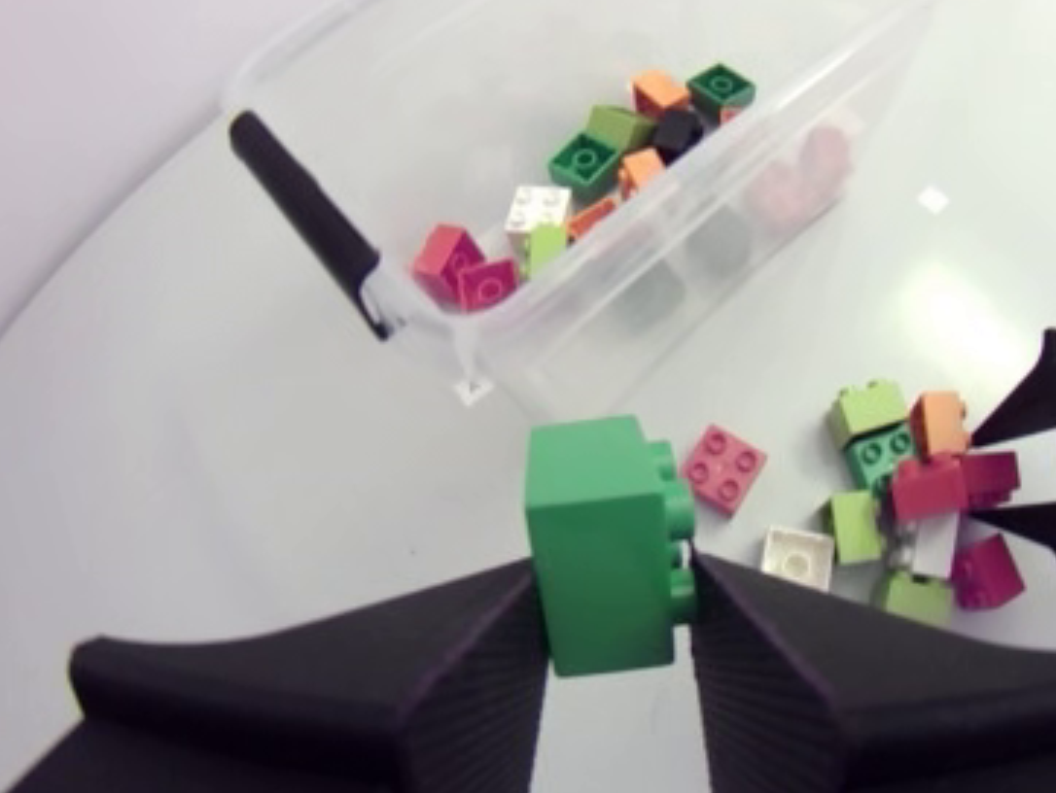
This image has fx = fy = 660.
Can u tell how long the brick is 43 millimeters.
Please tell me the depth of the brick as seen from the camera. 96 millimeters.
